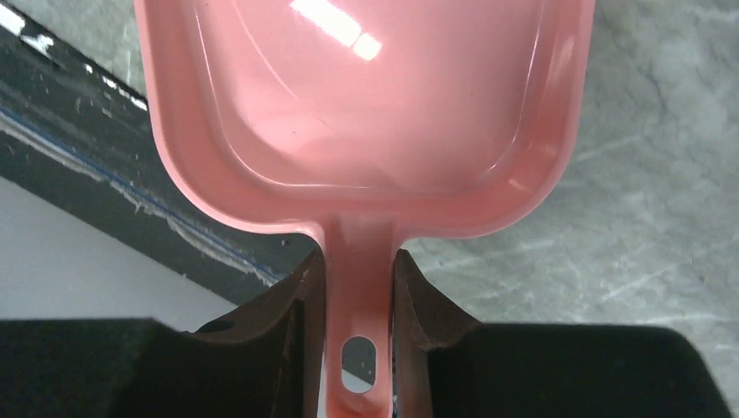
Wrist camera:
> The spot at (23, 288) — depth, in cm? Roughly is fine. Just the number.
32
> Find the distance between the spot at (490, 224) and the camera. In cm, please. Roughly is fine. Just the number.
13
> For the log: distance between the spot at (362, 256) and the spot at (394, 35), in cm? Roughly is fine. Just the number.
8
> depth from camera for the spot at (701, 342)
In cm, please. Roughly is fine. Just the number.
24
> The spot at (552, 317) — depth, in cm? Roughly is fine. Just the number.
25
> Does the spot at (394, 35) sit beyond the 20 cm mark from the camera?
No
